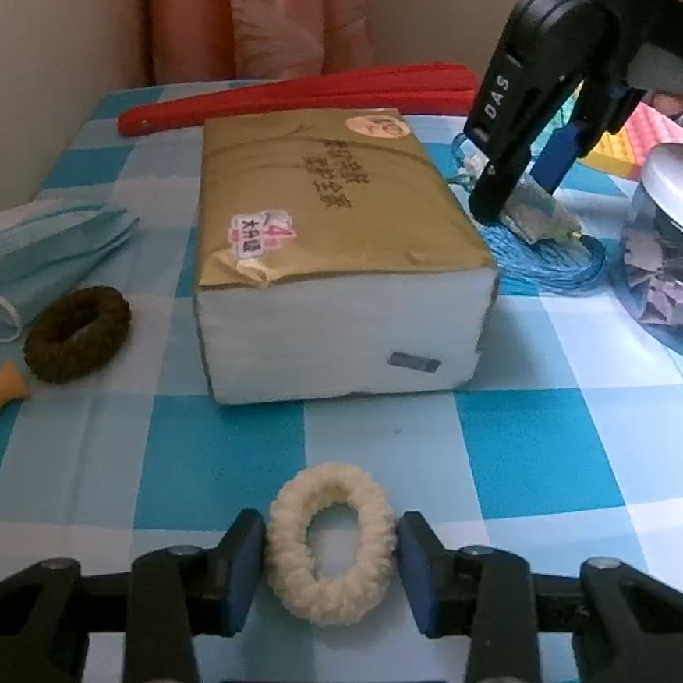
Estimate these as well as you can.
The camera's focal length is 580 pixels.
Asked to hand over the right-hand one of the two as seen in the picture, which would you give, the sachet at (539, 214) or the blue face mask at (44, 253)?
the sachet
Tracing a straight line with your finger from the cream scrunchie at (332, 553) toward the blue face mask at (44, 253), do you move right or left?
left
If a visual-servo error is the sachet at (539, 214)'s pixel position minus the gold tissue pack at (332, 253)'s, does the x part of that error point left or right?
right
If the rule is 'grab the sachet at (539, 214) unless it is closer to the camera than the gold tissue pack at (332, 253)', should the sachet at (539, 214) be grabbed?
yes
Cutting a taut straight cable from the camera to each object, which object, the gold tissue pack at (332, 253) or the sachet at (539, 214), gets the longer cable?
the sachet
